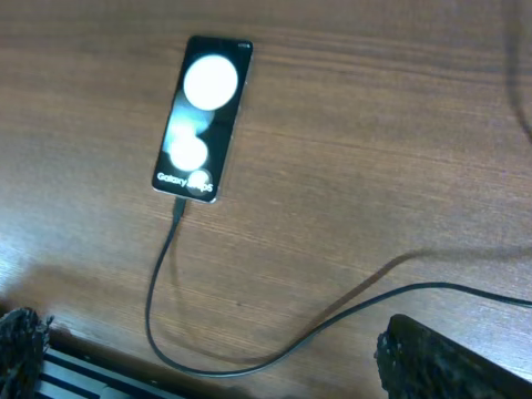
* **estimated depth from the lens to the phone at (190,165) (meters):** 0.357
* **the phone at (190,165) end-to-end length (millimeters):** 164
